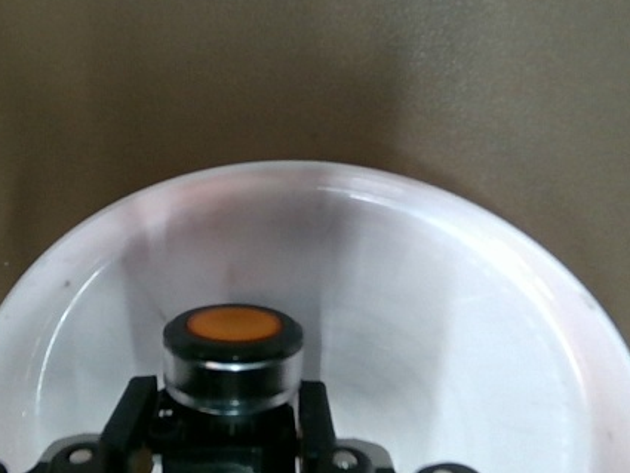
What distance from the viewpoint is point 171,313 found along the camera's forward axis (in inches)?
5.89

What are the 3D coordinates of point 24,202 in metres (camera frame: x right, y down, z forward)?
(-0.078, -0.009, 0.147)

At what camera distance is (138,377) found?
155mm

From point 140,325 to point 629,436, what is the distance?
0.128m

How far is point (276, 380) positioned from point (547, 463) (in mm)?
80

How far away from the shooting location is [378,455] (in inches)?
5.11

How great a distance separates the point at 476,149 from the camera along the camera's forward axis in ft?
0.475

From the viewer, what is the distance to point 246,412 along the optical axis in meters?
0.139

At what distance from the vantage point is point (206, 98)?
140 mm

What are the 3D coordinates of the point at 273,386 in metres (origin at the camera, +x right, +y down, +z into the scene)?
(-0.010, 0.036, 0.139)

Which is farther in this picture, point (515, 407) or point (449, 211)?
point (515, 407)

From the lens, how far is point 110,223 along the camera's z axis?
0.133 m

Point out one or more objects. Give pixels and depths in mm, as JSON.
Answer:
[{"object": "orange switch", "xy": [233, 359], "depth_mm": 134}, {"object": "plate", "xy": [503, 337], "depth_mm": 151}]

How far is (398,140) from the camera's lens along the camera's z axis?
14.4 centimetres

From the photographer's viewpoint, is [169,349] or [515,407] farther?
[515,407]

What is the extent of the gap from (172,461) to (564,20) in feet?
0.459

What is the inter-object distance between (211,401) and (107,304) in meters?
0.037
